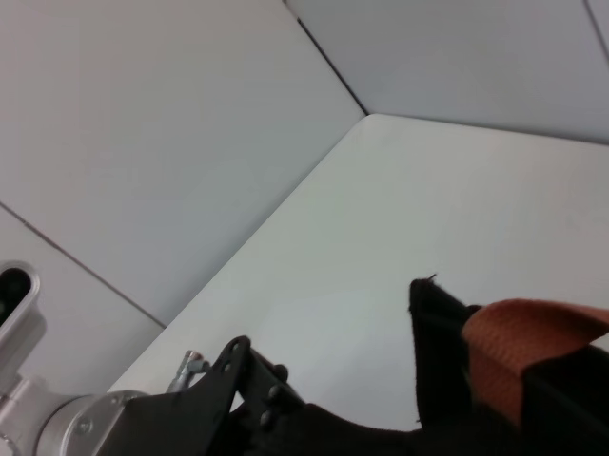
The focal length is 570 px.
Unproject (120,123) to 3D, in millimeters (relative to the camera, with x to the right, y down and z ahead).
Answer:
(-225, -124, 683)

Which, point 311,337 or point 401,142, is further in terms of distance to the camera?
point 401,142

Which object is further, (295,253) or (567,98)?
(295,253)

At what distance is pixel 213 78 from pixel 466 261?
40.0 cm

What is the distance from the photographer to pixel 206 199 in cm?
76.0

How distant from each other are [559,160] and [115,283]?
1.755ft

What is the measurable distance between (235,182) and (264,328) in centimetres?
23.6

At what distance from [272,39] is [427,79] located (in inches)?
8.70

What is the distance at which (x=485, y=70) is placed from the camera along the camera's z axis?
0.55 meters

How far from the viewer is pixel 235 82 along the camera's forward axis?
73.2 centimetres

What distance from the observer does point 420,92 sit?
0.66 meters

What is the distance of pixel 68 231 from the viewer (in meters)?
0.69

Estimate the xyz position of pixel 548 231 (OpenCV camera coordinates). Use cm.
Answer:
(19.0, 0.2, 46.4)

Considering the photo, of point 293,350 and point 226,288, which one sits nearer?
point 293,350

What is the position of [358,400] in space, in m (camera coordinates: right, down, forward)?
(0.038, 0.140, 0.471)

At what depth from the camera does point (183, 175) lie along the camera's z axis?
736 mm

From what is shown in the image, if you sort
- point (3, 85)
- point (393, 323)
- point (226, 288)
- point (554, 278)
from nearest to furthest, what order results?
point (554, 278) < point (393, 323) < point (3, 85) < point (226, 288)

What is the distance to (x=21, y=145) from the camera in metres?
0.64

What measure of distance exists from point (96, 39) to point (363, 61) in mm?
305

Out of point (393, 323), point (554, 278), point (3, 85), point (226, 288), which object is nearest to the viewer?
point (554, 278)

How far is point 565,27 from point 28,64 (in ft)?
1.73

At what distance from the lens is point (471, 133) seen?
2.030ft

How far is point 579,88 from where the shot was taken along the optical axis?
47.4cm
